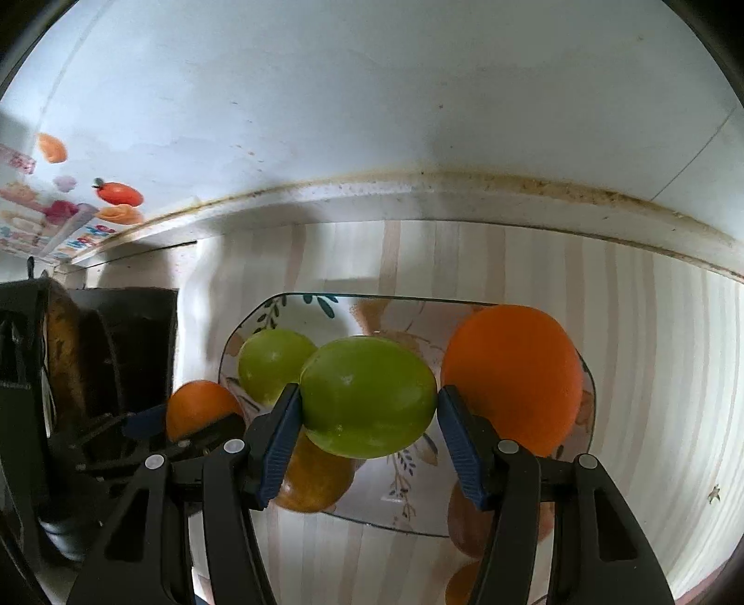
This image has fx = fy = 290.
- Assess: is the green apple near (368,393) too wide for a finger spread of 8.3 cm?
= No.
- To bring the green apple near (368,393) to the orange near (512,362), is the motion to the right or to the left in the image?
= right
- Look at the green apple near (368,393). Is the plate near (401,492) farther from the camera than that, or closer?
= farther
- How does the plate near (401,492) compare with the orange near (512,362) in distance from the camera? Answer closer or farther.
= farther
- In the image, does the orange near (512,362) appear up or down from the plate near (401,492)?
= up
